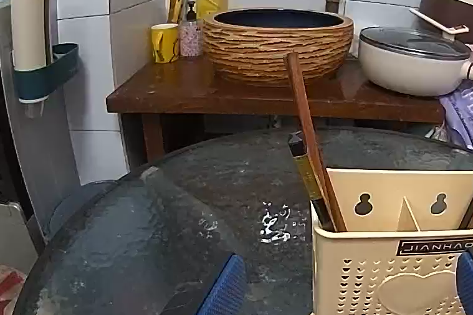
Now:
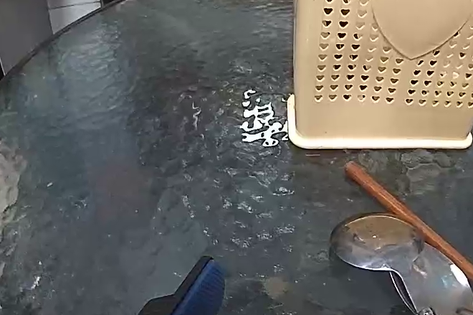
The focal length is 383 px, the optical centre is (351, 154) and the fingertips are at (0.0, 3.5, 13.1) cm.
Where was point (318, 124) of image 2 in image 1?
out of view
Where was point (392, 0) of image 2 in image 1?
[393, 289]
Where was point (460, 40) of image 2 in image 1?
[449, 299]
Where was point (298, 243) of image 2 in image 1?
out of view
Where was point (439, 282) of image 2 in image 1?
out of view
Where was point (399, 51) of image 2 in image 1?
[398, 314]
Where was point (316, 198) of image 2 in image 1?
out of view
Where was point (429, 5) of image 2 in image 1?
[422, 288]
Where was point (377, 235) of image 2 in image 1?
out of view
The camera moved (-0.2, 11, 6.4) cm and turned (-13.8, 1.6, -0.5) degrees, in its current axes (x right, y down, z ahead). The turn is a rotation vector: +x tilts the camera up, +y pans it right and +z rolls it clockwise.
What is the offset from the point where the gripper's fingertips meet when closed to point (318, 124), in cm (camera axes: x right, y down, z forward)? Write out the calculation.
Same point in image 1: out of view, so can't triangulate
Depth ≈ 24.6 cm
Right of the camera = (x - centre x) · depth / focal length = (318 - 351) · 24.6 / 383 = -2.1 cm
Down from the camera = (y - centre y) · depth / focal length = (124 - 154) · 24.6 / 383 = -1.9 cm
Offset = (right, down, depth) - fingertips = (-2.1, -1.9, 24.6) - (0.0, 3.5, 13.1) = (-2.1, -5.4, 11.5) cm
Between the fingers? no
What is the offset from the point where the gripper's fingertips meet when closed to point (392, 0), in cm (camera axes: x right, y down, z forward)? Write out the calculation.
Same point in image 1: (393, 289)
Lens distortion: too large to triangulate
Depth ≈ 18.8 cm
Right of the camera ≈ 2.2 cm
Down from the camera ≈ -8.0 cm
Offset = (right, down, depth) - fingertips = (2.2, -8.0, 18.8) - (0.0, 3.5, 13.1) = (2.2, -11.5, 5.7) cm
Between the fingers? no
